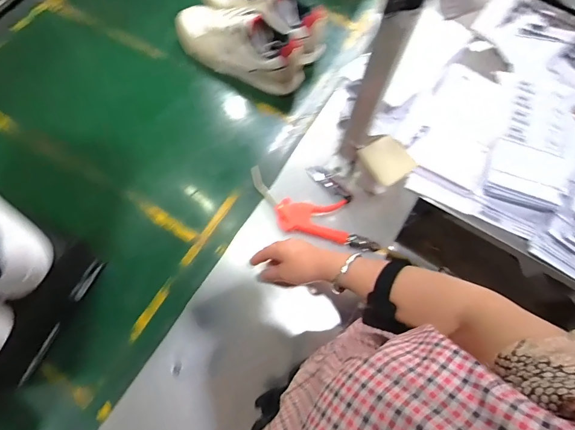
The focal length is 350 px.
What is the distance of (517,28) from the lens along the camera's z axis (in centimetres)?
78.9

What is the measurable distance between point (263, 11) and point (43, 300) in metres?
0.644

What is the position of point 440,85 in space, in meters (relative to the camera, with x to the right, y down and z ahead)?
(0.304, -0.257, 0.701)

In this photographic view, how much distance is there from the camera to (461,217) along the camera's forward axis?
641 mm

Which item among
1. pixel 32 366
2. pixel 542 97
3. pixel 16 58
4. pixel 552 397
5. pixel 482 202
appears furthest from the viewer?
pixel 16 58

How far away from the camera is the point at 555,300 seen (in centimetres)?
79.3

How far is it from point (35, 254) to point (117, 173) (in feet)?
0.796

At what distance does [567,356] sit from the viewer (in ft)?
0.793

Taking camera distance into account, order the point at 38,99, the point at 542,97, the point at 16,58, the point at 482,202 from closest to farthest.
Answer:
the point at 482,202, the point at 542,97, the point at 38,99, the point at 16,58

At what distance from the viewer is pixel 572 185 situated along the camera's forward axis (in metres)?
0.621

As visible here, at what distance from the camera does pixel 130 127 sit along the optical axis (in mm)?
732

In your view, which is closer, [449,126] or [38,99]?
[449,126]

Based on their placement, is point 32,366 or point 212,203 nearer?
point 32,366

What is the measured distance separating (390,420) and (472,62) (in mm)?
744

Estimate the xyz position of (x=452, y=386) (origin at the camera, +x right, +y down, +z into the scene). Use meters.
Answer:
(0.108, 0.113, 0.233)

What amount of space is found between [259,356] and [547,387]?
0.458 m

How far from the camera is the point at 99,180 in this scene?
0.656 m

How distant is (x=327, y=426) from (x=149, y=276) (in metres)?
0.518

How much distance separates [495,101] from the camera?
2.303 feet

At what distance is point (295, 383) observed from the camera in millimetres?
380

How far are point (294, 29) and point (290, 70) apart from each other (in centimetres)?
7.3

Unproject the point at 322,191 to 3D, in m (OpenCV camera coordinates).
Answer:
(0.063, -0.043, 0.640)

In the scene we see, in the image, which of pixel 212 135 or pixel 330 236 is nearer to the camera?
pixel 330 236
